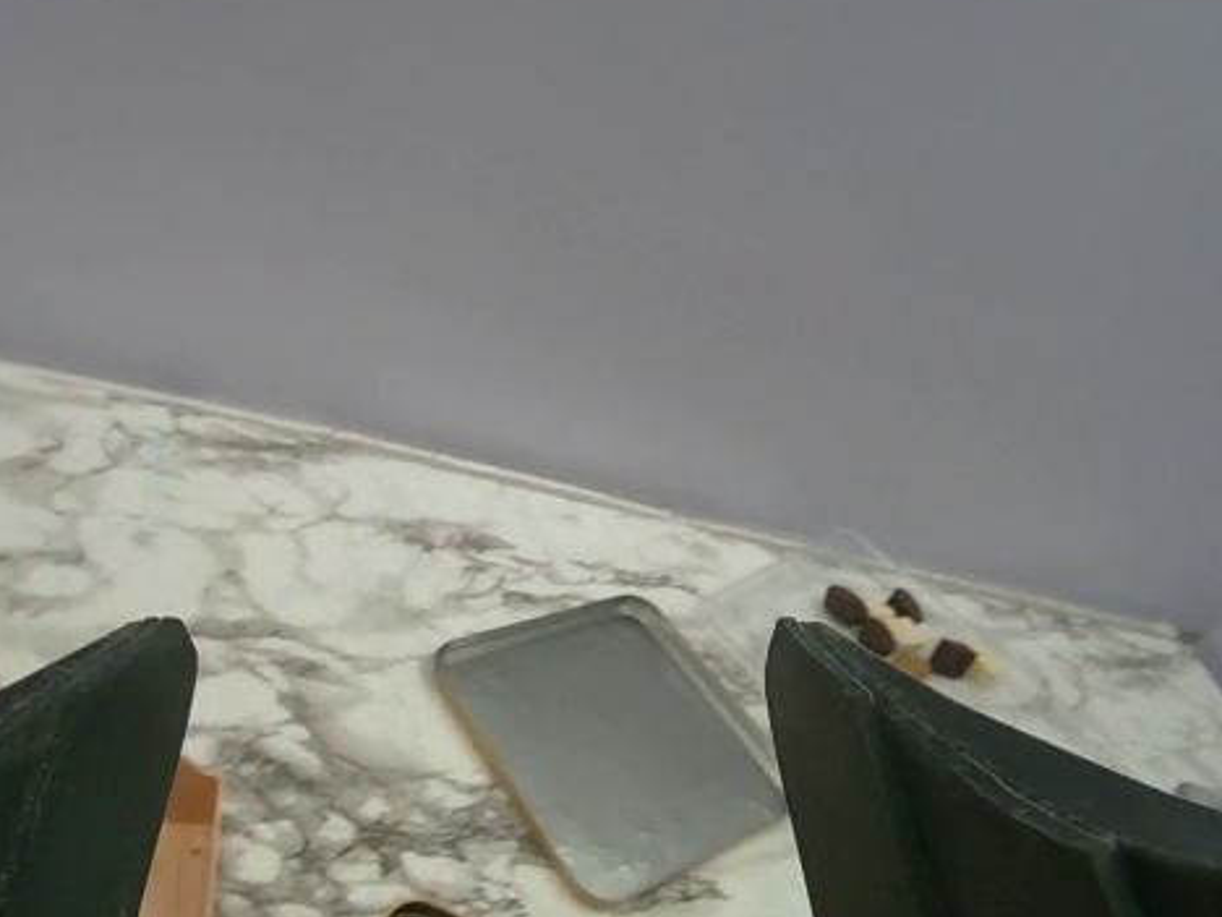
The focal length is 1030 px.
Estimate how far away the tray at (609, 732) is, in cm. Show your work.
Actual size ≈ 18.4 cm
Opposite edges: (538, 619), (694, 863)
Size in the image = sqrt((694 - 538)^2 + (863 - 619)^2) = 290 px
Depth = focal length * actual size / size in the image = 1030 * 18.4 / 290 = 65.4 cm
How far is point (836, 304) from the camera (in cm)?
72.9
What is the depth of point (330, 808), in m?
0.53
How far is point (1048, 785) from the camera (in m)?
0.09
